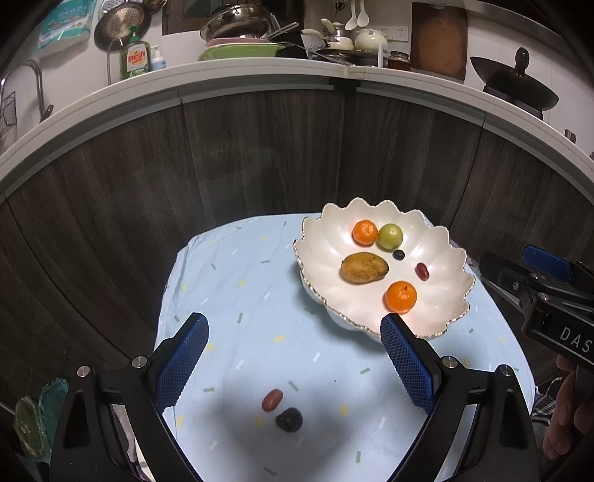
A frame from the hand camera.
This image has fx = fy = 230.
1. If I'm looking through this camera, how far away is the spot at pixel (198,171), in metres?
Approximately 0.414 m.
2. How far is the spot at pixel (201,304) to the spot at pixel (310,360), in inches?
Approximately 7.0 in.
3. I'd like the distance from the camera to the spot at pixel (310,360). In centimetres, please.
Approximately 26.2 cm.
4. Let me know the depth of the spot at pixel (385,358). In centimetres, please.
Approximately 25.9 cm.
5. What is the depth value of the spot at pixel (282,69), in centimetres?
Approximately 36.9 cm.
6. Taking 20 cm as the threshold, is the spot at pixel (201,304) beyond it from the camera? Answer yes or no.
Yes.
